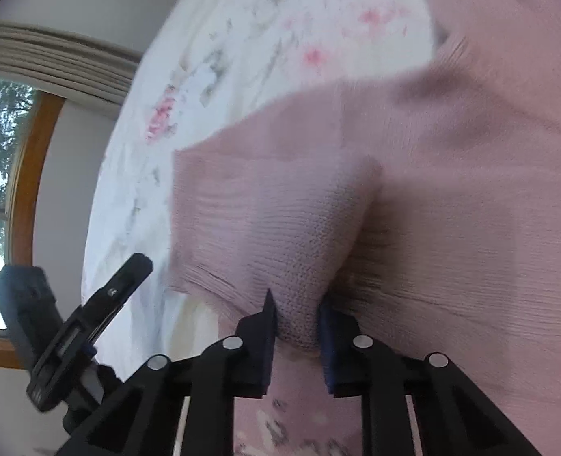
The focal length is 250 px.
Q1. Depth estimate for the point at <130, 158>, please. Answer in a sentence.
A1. Its depth is about 16.1 in.

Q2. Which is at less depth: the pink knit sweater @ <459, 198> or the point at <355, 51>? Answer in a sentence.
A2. The pink knit sweater @ <459, 198> is closer.

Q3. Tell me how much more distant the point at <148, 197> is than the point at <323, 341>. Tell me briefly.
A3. Estimated 8.7 in.

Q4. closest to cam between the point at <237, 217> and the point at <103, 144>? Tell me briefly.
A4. Should be the point at <237, 217>.

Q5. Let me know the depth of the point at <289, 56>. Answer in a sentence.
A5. The point at <289, 56> sits about 7.5 in away.

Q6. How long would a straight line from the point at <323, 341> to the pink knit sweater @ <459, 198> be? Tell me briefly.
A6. 3.8 in

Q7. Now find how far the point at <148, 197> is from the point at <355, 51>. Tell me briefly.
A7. Looks like 11.8 in.

